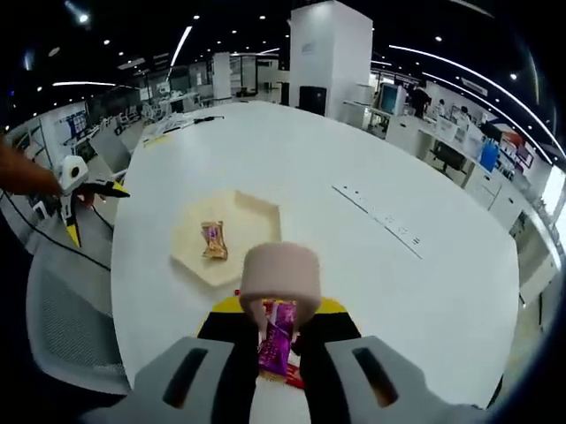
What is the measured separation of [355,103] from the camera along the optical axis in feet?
6.946

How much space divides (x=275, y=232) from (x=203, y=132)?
0.821 meters

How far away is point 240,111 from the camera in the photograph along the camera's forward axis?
124.6cm

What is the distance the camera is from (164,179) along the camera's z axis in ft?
1.694

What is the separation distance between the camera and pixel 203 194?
0.454 metres

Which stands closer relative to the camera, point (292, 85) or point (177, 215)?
point (177, 215)

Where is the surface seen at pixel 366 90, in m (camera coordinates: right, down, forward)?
(1.180, -1.702, 1.958)

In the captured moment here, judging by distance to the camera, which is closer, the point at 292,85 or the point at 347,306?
the point at 347,306

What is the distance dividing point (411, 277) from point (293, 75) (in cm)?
360.3

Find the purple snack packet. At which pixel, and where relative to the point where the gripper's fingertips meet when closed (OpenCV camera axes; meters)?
[277,338], offset (-0.013, 0.013, -0.042)

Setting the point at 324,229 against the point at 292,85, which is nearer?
the point at 324,229

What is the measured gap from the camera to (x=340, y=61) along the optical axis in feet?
6.644

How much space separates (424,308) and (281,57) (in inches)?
163.72

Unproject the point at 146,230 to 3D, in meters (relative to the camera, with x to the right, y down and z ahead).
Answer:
(-0.311, 0.039, 0.353)

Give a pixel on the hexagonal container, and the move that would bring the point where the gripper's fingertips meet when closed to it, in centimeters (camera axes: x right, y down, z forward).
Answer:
[252,225], offset (-6.6, -3.3, 23.8)

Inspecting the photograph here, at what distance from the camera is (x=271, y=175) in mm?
523

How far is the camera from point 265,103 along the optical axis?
1.530m

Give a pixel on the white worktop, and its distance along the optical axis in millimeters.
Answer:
(371, 265), 304 millimeters

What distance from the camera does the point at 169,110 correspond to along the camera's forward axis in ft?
13.535

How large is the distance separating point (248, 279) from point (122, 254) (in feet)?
1.358
